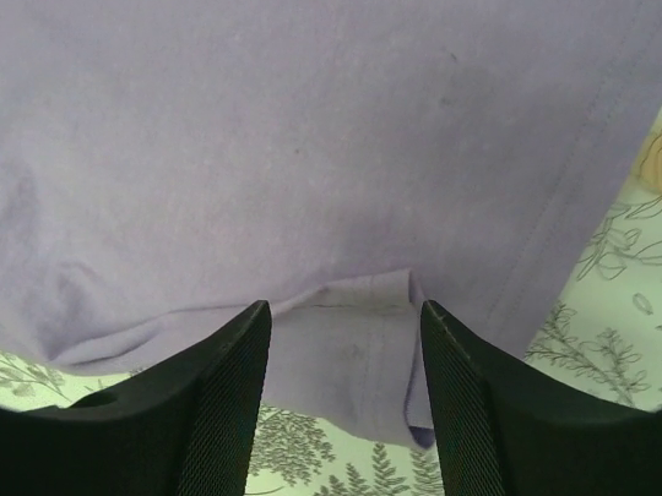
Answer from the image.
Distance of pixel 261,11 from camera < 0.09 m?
No.
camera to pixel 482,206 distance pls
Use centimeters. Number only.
17.3
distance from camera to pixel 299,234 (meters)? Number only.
0.199
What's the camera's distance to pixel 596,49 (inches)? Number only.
5.9
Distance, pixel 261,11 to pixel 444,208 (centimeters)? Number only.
10.1
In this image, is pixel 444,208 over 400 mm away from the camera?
No.
